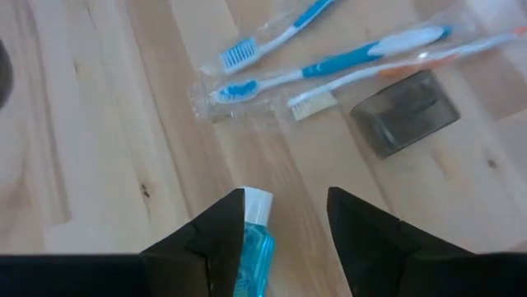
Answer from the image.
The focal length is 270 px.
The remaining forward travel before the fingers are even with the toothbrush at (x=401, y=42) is 0.116 m.
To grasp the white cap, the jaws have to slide left.
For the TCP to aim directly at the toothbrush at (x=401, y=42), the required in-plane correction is 0.091 m to the right and 0.064 m up.
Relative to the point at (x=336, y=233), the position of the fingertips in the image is higher.
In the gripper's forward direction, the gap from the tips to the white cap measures 0.053 m.
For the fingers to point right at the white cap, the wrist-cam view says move down.
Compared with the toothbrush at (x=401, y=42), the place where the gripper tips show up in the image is lower.
